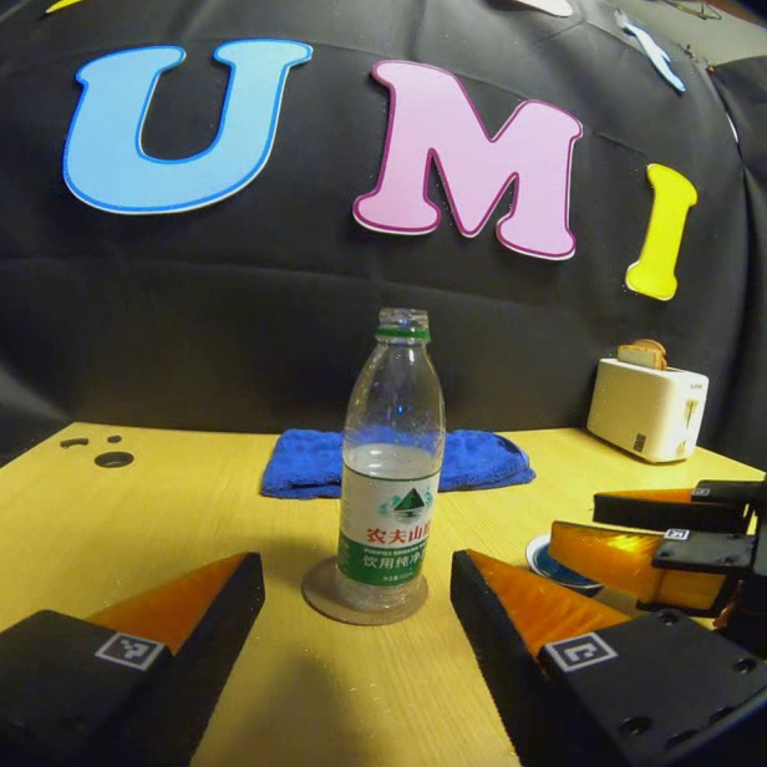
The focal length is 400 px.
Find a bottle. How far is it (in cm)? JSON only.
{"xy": [395, 404], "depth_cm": 22.0}
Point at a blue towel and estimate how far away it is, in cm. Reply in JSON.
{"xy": [483, 460], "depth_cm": 48.6}
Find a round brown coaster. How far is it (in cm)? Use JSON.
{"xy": [324, 600], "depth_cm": 25.8}
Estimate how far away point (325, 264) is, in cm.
48.7
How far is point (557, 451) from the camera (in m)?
0.566
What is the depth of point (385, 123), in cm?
43.1
